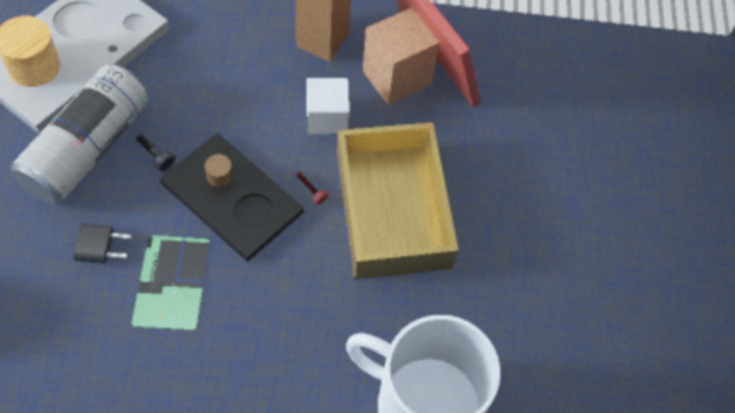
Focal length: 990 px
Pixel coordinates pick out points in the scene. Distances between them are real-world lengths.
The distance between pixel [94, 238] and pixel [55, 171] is 6.7 cm.
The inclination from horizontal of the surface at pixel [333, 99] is 0 degrees.
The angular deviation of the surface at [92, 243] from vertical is 90 degrees.
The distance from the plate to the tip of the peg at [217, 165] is 1.9 cm.
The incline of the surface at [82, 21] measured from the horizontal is 0 degrees.
